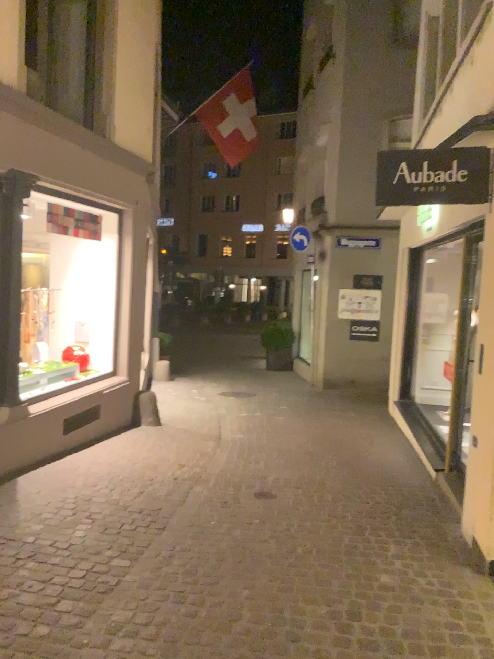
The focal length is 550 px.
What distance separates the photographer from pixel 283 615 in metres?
2.78

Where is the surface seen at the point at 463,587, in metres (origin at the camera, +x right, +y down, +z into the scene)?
(1.23, 1.50, 3.12)

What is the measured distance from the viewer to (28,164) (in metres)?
4.52

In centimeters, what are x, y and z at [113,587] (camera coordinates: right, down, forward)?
(-72, 144, 300)

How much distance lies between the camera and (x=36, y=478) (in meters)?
4.67

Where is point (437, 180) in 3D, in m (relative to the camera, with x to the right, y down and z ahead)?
(1.27, -0.94, 3.65)

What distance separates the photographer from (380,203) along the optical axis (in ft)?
12.4

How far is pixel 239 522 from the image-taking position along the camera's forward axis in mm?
3996

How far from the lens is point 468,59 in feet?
14.4

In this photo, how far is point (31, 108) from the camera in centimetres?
449

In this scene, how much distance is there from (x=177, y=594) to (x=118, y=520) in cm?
111

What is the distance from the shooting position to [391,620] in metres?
2.76

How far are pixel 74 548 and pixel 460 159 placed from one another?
3522mm

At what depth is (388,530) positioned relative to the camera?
12.8 feet

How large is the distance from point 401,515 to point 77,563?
2373 mm
